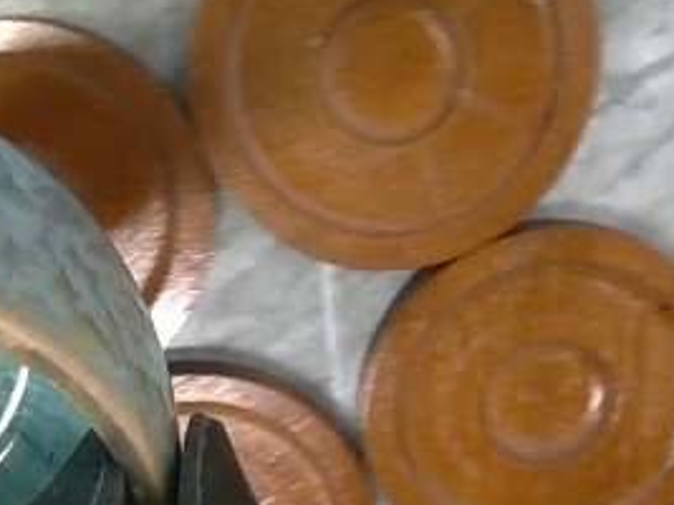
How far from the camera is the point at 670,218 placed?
30.2 cm

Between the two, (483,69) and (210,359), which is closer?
(483,69)

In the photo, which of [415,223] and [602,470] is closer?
[415,223]

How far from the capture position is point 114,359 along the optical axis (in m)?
0.116

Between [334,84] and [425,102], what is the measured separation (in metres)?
0.025

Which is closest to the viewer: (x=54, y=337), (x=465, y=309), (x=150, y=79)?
(x=54, y=337)

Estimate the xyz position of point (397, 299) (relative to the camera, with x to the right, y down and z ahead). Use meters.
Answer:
(0.017, 0.014, 0.296)

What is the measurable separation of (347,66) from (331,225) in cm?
4.3

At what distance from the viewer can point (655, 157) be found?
297 mm

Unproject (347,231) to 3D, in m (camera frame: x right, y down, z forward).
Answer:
(0.002, -0.006, 0.281)

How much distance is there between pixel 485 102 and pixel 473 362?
0.075 metres

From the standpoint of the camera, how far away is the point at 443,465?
0.304 meters

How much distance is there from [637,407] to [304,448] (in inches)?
3.91

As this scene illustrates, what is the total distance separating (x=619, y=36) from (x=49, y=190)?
0.200 m

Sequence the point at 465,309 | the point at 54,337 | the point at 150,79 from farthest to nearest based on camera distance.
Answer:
the point at 465,309, the point at 150,79, the point at 54,337

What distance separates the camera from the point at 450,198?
0.283 meters

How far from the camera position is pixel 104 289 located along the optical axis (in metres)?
0.125

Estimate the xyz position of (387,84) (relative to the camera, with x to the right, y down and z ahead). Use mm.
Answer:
(13, -45, 276)

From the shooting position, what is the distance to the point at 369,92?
0.275 meters

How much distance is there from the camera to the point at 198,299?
0.289m

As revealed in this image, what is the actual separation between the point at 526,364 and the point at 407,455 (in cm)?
4.4

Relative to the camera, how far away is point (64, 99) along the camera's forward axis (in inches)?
10.31

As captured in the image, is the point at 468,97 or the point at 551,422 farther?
the point at 551,422
